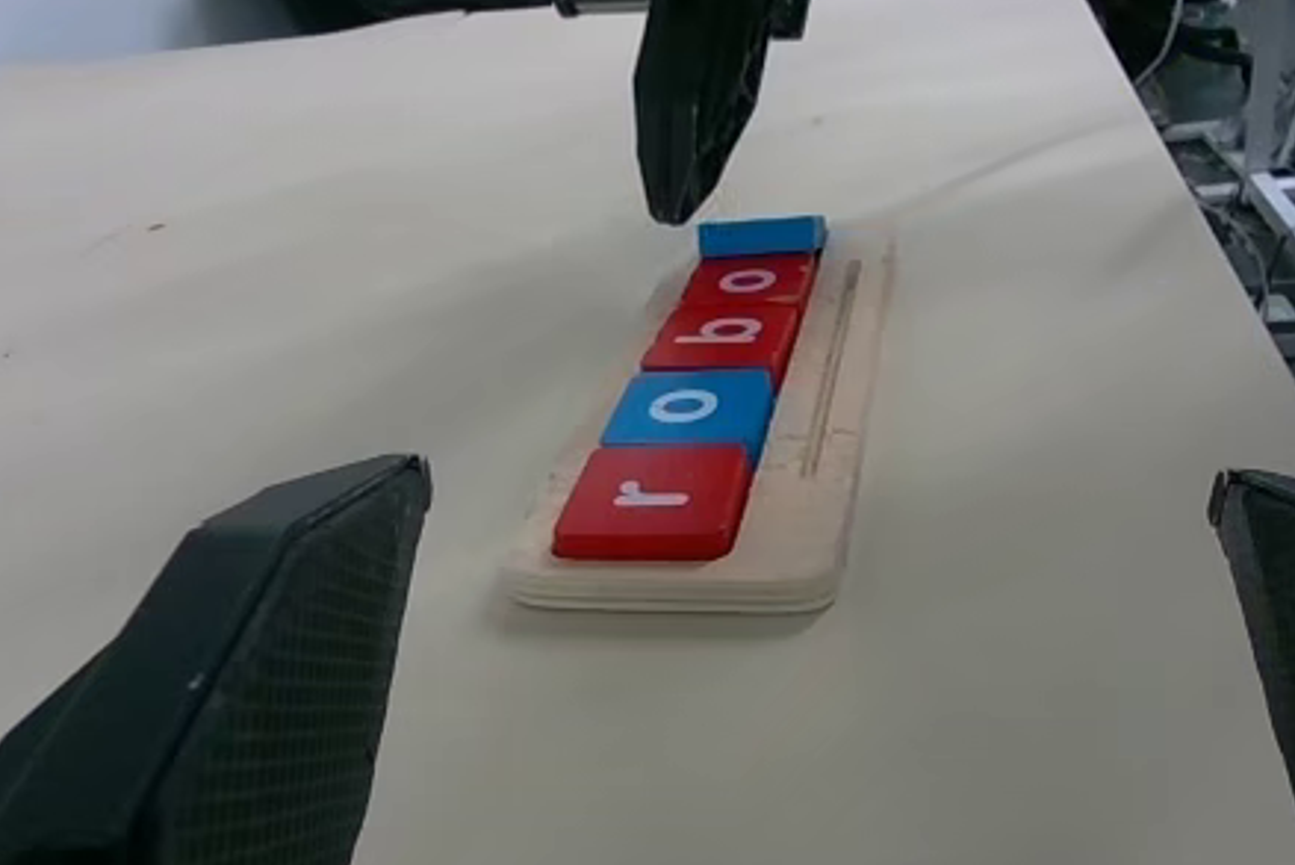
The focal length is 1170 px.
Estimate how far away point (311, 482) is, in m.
0.087
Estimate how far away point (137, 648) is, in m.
0.064
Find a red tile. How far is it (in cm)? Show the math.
Location: (644, 500)
Edge pixels: (567, 503), (744, 503)
Apparent span = 744 - 567 = 177 px
Real span ≈ 3.1 cm
Distance = focal length × real span / apparent span = 1170 × 3.1 / 177 = 20.5 cm
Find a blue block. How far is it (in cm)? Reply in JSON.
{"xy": [671, 408], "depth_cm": 22.7}
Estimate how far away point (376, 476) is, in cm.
8.8
